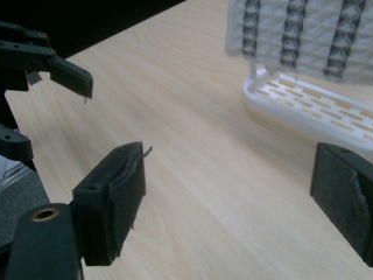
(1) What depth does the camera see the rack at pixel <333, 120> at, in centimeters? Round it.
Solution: 24
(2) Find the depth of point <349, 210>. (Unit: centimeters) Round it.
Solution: 8
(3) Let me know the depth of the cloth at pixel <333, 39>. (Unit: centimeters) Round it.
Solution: 17
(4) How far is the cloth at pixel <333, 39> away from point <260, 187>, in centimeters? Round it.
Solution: 13
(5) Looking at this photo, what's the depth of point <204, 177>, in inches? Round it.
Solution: 10
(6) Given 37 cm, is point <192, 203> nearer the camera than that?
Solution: Yes.
